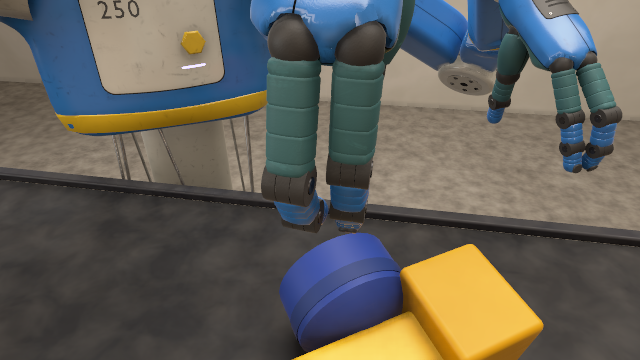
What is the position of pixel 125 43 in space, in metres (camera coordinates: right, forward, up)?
(-0.243, 0.531, 0.170)

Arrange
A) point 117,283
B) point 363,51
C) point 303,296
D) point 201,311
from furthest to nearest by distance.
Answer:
point 117,283, point 201,311, point 303,296, point 363,51

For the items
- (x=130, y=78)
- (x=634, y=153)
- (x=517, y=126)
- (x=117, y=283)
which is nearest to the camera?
(x=117, y=283)

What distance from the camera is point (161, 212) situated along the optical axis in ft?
1.946

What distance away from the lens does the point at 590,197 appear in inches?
80.02

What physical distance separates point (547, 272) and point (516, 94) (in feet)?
8.396

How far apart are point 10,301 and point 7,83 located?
12.312 ft

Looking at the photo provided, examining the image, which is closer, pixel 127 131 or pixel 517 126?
pixel 127 131

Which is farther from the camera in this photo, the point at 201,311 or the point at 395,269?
the point at 201,311

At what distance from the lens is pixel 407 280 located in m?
0.351

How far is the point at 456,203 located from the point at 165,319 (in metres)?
1.759

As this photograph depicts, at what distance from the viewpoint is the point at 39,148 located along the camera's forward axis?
8.210ft

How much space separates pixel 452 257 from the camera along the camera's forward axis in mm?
368

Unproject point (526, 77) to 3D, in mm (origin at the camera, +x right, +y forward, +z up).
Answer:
(1300, 2679, 645)

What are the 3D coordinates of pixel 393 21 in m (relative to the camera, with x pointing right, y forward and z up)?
(0.023, 0.132, 0.049)

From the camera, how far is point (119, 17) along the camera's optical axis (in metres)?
0.517

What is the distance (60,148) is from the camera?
2.499 meters

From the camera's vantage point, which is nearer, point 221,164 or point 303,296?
point 303,296

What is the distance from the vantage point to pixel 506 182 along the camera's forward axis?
2.147m

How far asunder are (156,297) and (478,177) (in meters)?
1.993

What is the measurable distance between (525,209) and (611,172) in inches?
25.34

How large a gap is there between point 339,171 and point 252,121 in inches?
105.47

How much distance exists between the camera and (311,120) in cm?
14.2
